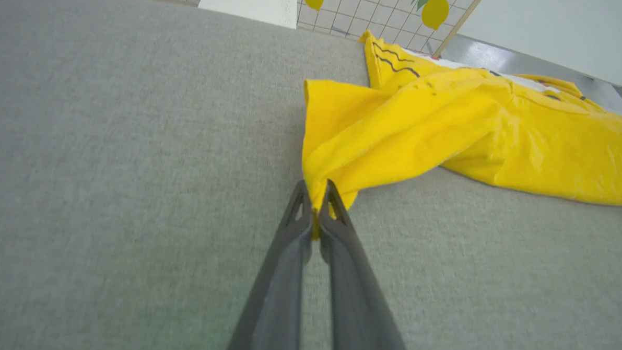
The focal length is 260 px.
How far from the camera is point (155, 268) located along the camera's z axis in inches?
4.47

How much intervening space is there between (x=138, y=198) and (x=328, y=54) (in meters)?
0.184

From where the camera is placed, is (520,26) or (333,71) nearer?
(333,71)

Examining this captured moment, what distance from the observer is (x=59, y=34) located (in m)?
0.169

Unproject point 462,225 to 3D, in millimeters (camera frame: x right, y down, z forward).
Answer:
(96, 32, 163)

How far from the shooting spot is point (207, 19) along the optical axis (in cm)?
21.0

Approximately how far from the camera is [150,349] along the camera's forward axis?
0.100 metres

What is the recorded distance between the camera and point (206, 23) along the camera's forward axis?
0.207m

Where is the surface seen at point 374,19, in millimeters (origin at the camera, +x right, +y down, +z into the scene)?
(179, -440, 703)

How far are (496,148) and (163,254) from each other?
0.218m

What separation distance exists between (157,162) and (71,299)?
0.235ft

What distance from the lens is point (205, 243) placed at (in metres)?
0.123

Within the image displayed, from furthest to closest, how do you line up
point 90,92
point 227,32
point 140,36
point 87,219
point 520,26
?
point 520,26, point 227,32, point 140,36, point 90,92, point 87,219

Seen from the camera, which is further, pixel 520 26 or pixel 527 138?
pixel 520 26

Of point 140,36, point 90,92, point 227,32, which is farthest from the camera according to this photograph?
point 227,32

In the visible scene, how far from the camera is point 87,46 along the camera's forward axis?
0.167m

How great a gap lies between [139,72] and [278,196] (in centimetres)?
12.7

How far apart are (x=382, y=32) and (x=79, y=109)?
0.787 metres

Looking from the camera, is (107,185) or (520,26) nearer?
(107,185)

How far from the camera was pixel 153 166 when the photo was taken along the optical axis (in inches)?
5.31

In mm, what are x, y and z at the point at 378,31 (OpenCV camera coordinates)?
(198, -421, 732)

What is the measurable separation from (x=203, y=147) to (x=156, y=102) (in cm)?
4.6

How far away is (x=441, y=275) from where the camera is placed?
144 mm
